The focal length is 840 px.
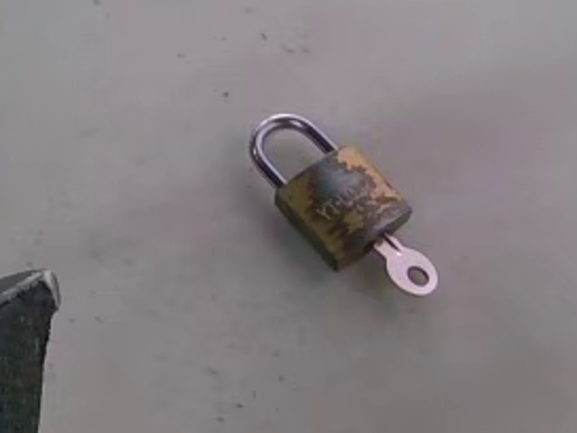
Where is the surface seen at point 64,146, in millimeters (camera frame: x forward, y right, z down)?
(209, -56, -17)

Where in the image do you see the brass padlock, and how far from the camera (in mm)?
(339,199), 198 mm

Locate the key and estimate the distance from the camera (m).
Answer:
[408, 269], 0.198 m

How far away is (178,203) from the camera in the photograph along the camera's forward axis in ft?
0.669

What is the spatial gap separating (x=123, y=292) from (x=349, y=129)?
73 millimetres

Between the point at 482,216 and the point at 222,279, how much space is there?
66 millimetres

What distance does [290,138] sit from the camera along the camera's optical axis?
216 mm

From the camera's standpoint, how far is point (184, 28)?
233 mm

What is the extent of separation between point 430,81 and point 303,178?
0.174ft

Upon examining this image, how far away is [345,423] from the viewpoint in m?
0.178

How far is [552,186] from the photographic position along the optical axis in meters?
0.213

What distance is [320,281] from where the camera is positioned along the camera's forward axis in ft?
0.642

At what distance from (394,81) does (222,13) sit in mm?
52

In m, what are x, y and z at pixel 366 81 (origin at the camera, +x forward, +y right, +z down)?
(0.227, 0.021, -0.036)

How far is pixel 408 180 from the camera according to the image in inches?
8.31

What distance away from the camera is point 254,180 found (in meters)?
0.209
